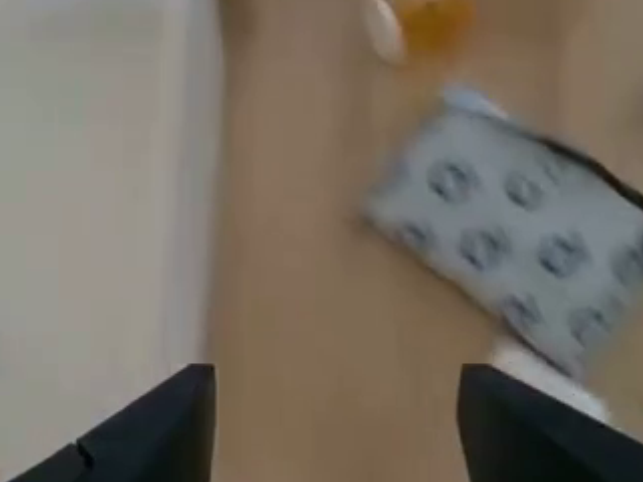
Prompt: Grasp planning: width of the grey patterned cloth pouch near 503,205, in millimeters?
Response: 114

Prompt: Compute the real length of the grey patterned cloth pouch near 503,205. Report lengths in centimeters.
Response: 17.6

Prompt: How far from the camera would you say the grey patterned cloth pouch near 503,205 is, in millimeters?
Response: 417

